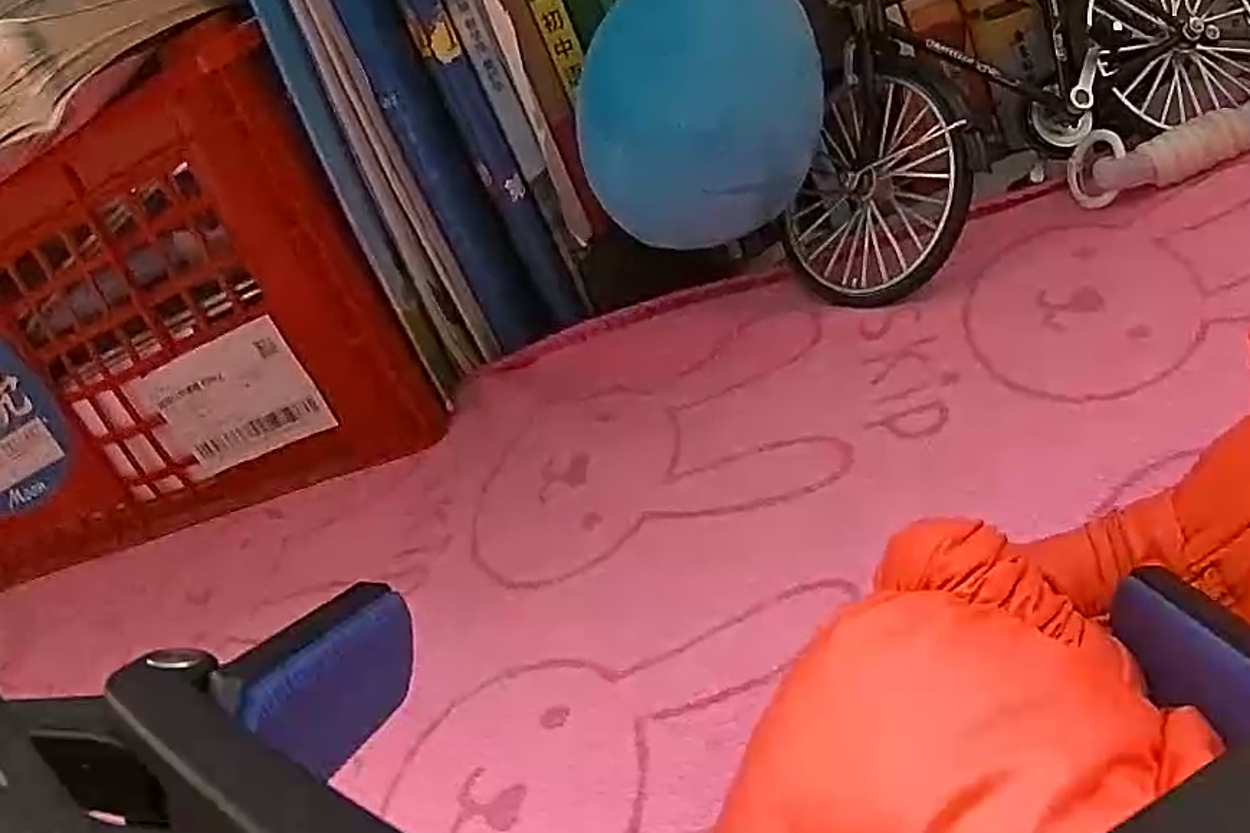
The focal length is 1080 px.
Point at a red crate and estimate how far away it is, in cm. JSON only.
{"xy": [173, 226], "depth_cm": 27.6}
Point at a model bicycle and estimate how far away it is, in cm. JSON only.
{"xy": [1155, 25], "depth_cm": 28.5}
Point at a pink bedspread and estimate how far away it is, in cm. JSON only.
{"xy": [636, 518], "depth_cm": 23.6}
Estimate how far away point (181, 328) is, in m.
0.293
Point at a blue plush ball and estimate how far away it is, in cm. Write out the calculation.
Pixel: (699, 95)
Edge pixels: (578, 117), (820, 77)
Span in the image = sqrt((820 - 578)**2 + (117 - 77)**2) = 245 px
Actual span ~ 6.1 cm
Distance from the camera = focal length * actual span / span in the image = 1080 * 6.1 / 245 = 26.9 cm
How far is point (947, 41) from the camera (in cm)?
29.6
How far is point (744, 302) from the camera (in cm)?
29.6
